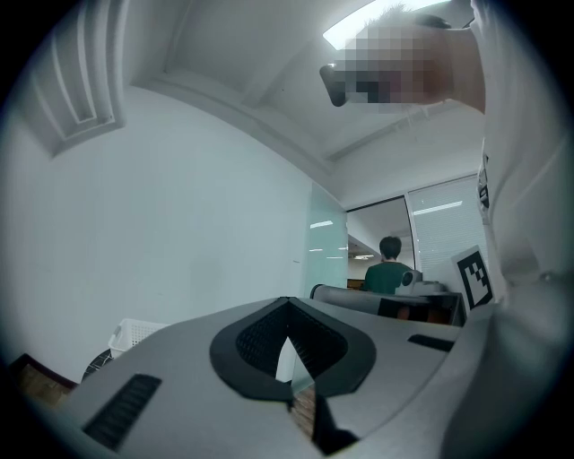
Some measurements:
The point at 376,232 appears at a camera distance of 3010 millimeters.
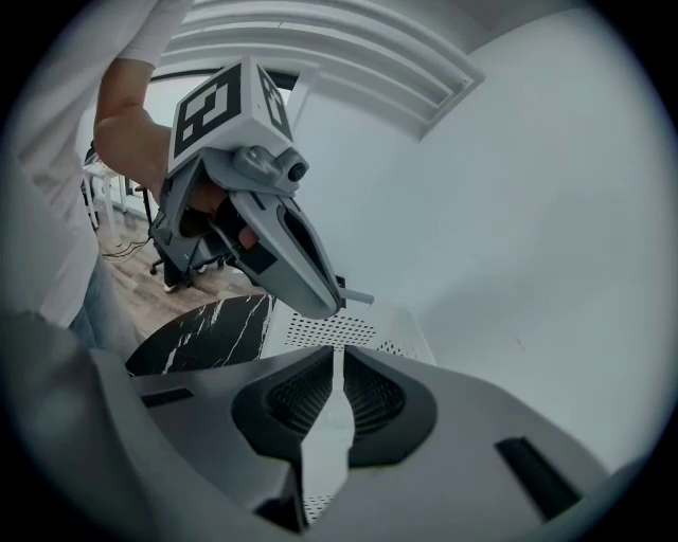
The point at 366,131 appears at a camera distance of 959 millimeters.
